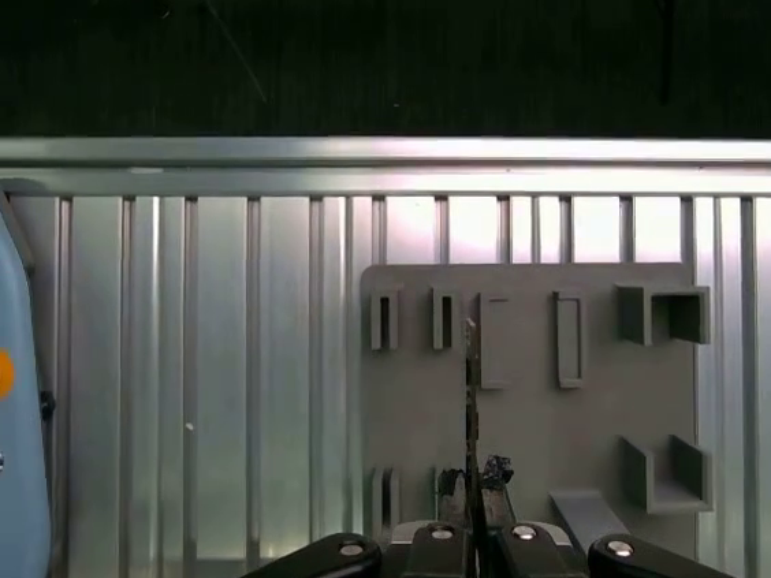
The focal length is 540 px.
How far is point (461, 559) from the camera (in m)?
0.099
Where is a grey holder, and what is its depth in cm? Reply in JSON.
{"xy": [648, 313], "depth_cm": 30.1}
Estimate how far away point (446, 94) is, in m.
1.160
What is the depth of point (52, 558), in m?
0.336
